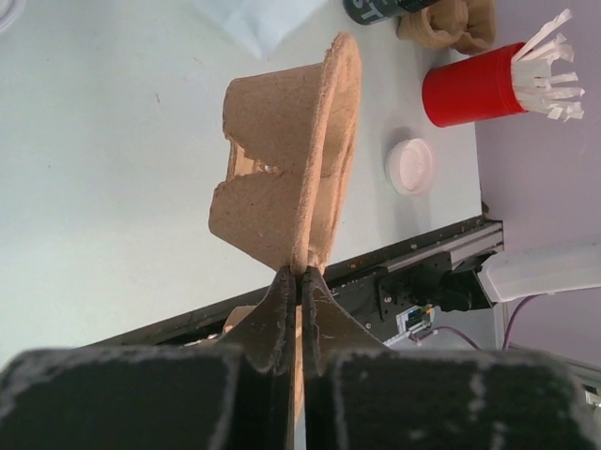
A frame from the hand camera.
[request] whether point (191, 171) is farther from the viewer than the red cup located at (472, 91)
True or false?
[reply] false
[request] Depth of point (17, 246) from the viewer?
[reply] 36 cm
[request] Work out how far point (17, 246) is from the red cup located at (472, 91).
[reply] 64 cm
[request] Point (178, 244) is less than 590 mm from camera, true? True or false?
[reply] true
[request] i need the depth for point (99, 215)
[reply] 40 cm
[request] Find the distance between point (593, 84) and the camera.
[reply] 69 cm
